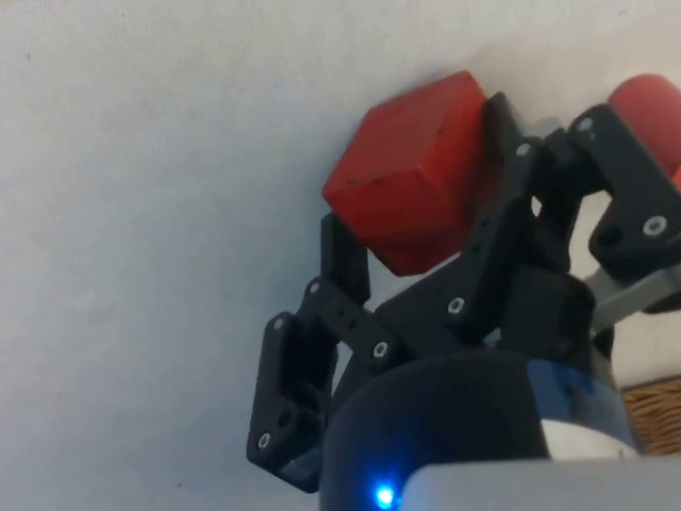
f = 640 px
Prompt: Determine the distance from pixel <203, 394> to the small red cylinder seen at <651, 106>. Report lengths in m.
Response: Approximately 0.257 meters.

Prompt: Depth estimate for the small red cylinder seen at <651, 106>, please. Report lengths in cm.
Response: 23.6 centimeters, roughly.

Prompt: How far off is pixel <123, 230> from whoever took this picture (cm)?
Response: Roughly 29.0 centimeters from the viewpoint.

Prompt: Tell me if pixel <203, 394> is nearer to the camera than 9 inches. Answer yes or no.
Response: no

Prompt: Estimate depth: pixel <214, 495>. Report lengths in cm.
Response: I'd estimate 41.2 centimeters.

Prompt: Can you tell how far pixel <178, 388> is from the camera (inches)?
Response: About 13.9 inches.

